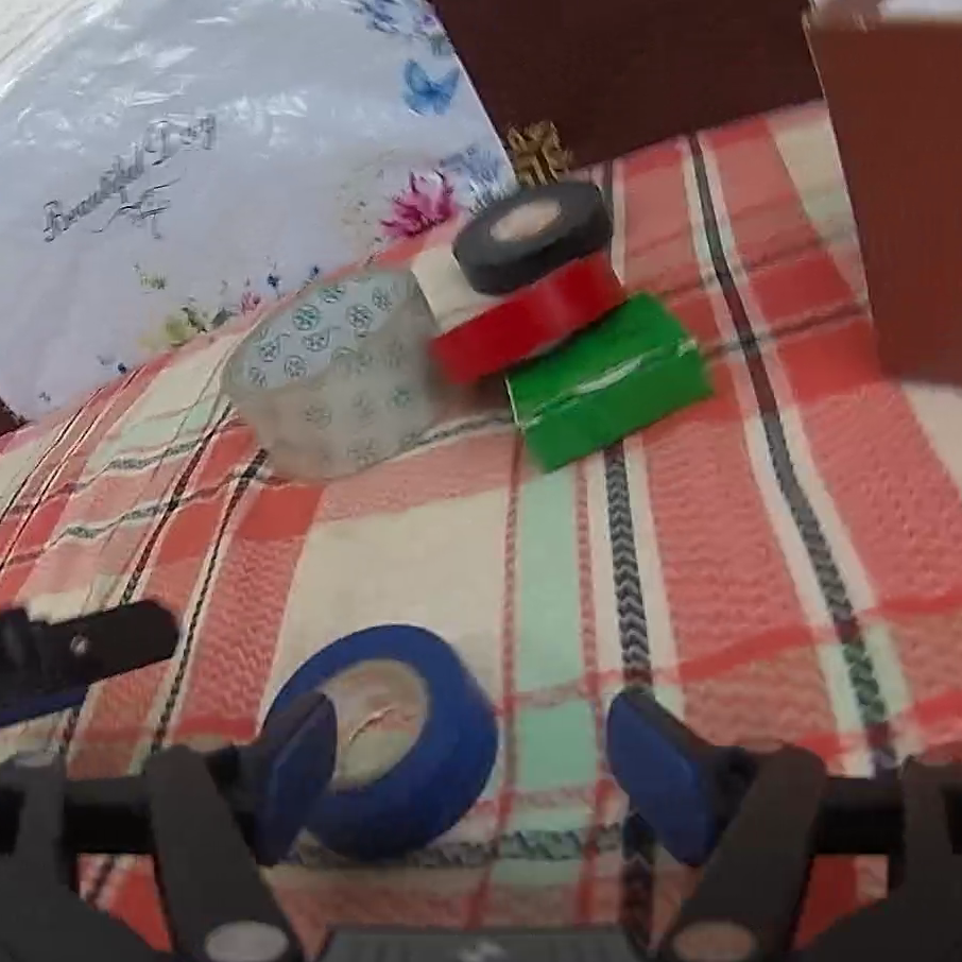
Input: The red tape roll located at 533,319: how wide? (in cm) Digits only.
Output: 2
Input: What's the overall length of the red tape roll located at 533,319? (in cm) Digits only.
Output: 7
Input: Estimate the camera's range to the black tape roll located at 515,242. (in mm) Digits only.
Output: 343
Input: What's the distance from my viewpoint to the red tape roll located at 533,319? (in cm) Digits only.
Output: 25
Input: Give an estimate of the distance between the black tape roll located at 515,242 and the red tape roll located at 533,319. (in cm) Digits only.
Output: 11
